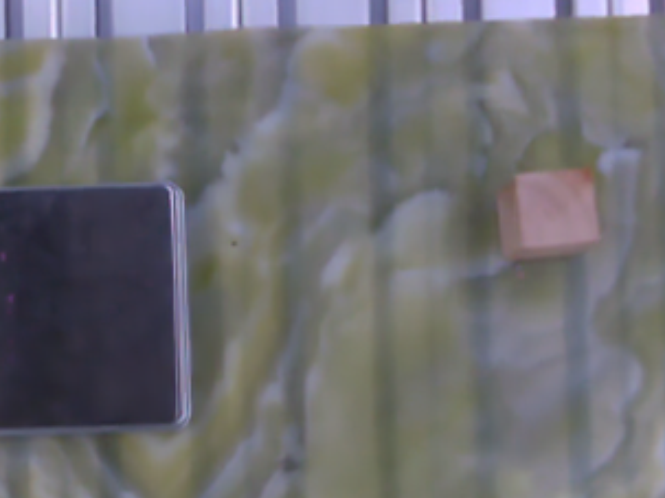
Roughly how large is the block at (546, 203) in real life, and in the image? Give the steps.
True span ≈ 3.3 cm
Endpoints: (543, 172), (552, 255)
Span in pixels = √((552 - 543)² + (255 - 172)²) = 83 px
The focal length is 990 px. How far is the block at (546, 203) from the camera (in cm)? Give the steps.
Depth = focal length × true span / span in pixels = 990 × 3.3 / 83 = 39.4 cm
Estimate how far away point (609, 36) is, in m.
0.43
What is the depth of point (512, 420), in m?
0.42
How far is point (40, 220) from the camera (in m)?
0.42
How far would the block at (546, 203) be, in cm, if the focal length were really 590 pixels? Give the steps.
Depth = focal length × true span / span in pixels = 590 × 3.3 / 83 = 23.5 cm
